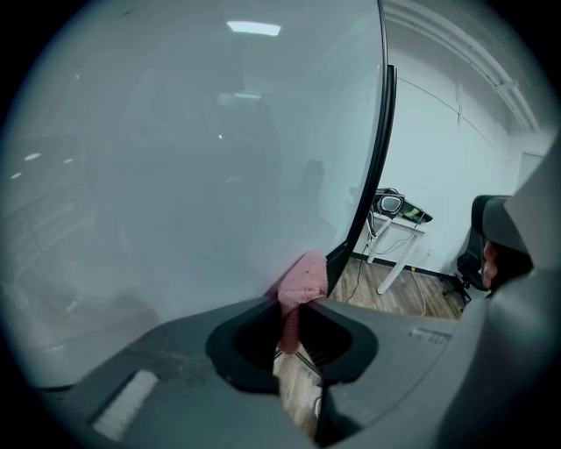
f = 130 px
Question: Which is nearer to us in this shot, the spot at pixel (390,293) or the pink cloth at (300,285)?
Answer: the pink cloth at (300,285)

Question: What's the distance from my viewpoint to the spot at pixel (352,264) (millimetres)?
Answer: ~1357 millimetres

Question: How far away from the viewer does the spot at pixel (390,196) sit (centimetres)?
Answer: ~68.9 centimetres

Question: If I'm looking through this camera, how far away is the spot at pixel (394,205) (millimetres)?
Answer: ~693 millimetres

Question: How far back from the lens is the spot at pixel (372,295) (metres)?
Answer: ~1.018 metres

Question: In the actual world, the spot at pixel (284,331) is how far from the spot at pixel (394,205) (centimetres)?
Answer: ~96.0 centimetres

